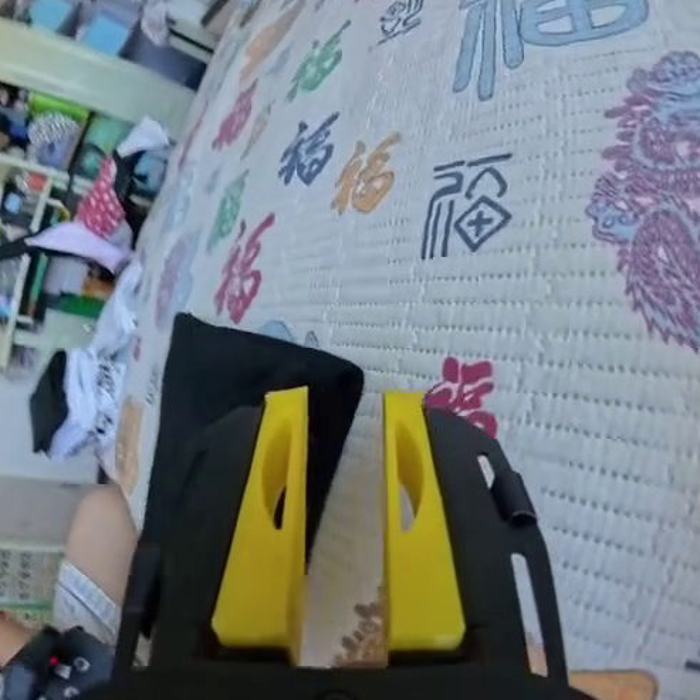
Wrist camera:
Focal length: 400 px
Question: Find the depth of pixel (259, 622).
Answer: Maybe 5.5 cm.

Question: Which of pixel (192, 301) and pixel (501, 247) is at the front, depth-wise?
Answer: Pixel (501, 247) is closest.

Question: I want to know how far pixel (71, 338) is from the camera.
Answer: 202.5 cm or so.

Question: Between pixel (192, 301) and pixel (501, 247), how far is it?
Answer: My estimate is 41.0 cm.

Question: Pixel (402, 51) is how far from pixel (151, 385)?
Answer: My estimate is 52.9 cm.

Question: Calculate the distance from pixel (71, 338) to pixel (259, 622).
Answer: Around 255.8 cm, point to point.

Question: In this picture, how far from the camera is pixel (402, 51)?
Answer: Around 27.7 cm.

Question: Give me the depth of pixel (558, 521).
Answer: Close to 13.2 cm.

